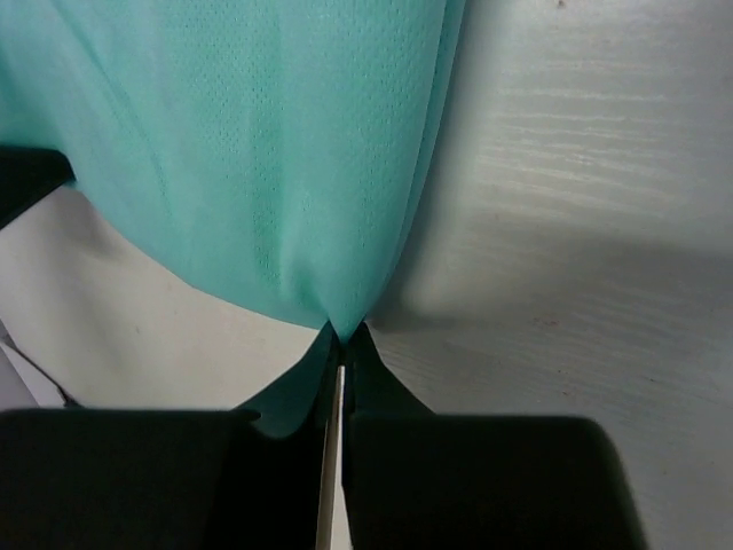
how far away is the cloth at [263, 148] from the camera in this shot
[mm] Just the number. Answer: 130
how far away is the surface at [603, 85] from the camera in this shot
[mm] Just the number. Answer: 79
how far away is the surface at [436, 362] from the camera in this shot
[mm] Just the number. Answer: 137
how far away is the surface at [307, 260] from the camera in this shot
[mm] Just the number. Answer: 135
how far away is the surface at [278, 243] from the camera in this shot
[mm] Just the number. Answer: 144
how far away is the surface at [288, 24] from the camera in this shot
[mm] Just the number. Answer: 105
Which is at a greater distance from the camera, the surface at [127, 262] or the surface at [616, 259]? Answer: surface at [127, 262]
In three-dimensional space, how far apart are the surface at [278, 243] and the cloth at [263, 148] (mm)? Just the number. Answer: 30
